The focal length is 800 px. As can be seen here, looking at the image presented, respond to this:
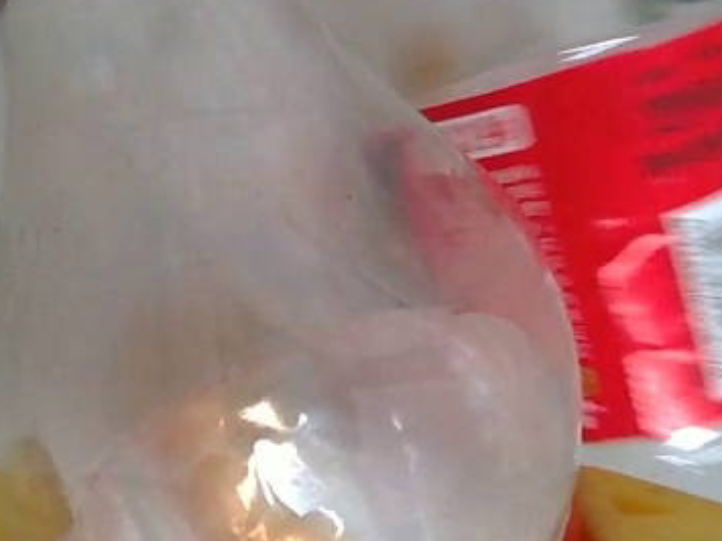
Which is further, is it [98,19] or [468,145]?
[468,145]

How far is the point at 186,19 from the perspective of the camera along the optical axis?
0.218 ft

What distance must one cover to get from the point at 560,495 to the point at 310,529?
27 mm

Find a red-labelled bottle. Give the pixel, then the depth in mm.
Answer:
(639, 251), 131 mm

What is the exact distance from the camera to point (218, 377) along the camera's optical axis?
0.067 metres

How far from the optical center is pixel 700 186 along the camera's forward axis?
13.0 cm

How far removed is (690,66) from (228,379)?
3.79 inches

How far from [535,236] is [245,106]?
3.03 inches

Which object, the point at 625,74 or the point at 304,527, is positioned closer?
the point at 304,527

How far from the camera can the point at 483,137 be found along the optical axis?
132 mm

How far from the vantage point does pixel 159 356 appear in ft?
0.219

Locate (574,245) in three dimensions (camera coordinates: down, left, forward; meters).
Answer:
(-0.004, -0.034, 0.132)

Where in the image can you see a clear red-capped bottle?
(275, 224)

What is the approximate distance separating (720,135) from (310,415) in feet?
0.311

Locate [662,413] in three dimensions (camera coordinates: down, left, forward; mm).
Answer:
(23, -49, 138)

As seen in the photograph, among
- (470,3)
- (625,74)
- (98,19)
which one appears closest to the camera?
(98,19)

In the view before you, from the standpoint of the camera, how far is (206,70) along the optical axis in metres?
0.067

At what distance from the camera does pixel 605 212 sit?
130mm

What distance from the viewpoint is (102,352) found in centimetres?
6.7
